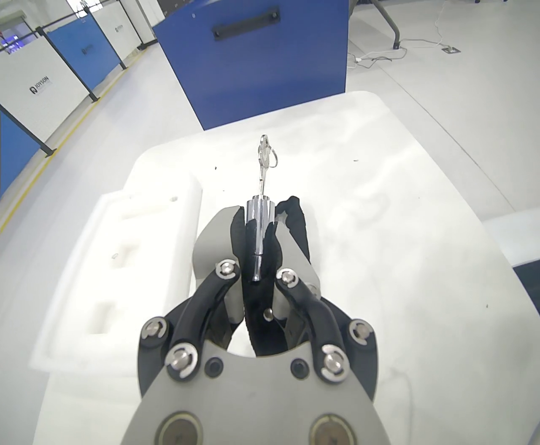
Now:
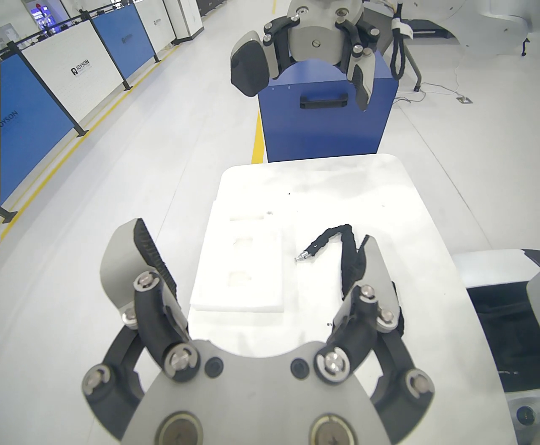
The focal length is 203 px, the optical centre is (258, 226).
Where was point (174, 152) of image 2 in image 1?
[138, 155]
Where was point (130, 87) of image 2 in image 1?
[97, 98]
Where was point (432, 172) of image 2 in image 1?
[428, 130]
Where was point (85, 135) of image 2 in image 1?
[54, 153]
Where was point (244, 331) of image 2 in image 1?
[111, 416]
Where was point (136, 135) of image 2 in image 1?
[100, 145]
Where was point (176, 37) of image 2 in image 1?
[142, 41]
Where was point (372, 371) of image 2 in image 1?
out of view
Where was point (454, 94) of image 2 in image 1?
[438, 45]
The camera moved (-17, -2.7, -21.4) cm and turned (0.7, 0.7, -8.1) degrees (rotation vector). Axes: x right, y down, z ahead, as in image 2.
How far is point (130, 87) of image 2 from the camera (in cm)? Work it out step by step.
Match in image 1: (97, 98)
Lens distortion: too large to triangulate
Depth ≈ 355.7 cm
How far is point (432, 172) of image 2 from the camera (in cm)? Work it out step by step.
Match in image 1: (428, 130)
Lens distortion: too large to triangulate
Depth ≈ 137.2 cm
